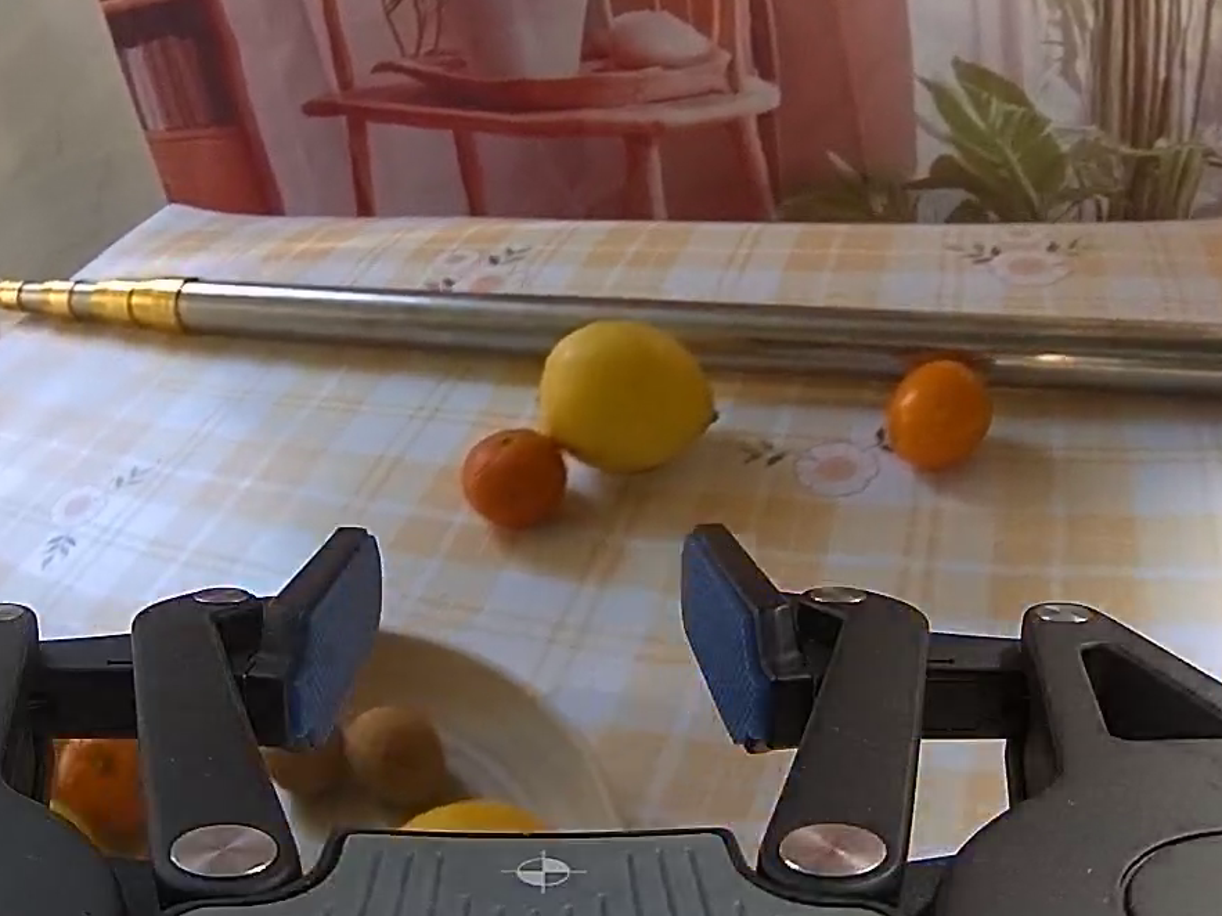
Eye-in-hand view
Swiping on a touchscreen showing this image from the lemon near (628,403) straight over to the small orange near (943,410), would the swipe go left or right?
=> right
If you extend the line from the small orange near (943,410) through the lemon beyond the lemon, does it keep heading left or right horizontally?
=> left
